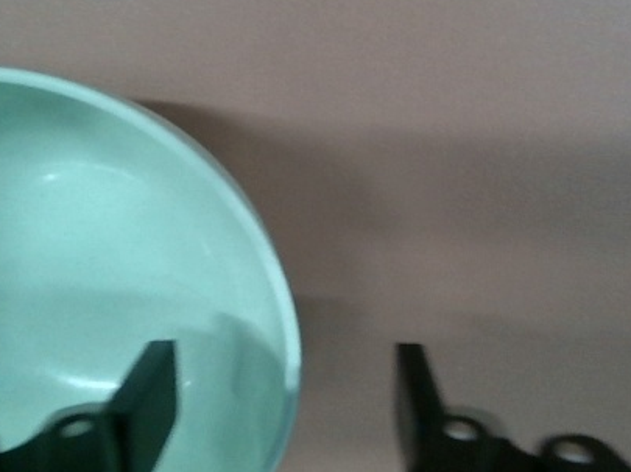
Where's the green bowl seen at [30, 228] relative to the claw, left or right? left
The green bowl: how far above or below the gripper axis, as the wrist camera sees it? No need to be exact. up: 34 millimetres
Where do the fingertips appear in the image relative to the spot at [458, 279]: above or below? below
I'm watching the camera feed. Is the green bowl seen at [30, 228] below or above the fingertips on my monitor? above
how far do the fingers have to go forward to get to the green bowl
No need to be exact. 24 millimetres
